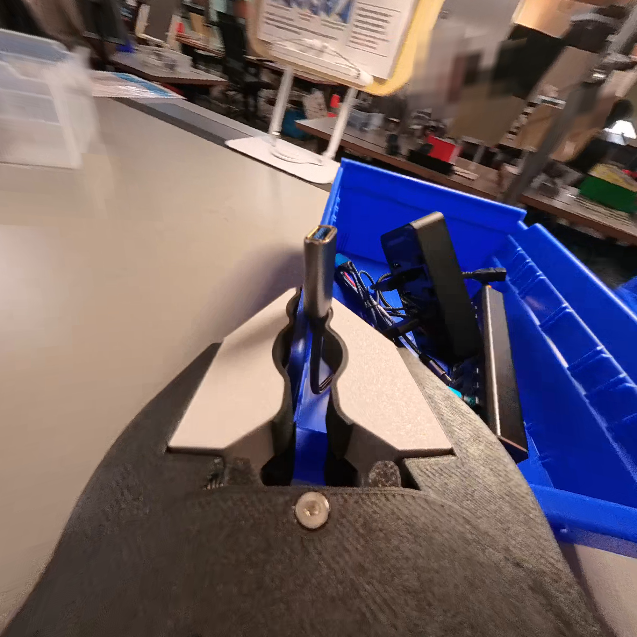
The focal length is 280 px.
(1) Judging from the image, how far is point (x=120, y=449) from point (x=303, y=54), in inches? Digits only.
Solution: 26.3
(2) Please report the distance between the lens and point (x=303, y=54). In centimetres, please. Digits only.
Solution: 50.0
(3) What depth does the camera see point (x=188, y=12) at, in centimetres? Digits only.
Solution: 377.4
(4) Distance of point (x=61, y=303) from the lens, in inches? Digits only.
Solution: 8.4
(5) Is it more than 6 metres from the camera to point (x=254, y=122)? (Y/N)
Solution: N
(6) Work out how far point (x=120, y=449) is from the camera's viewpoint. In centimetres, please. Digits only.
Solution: 6.3
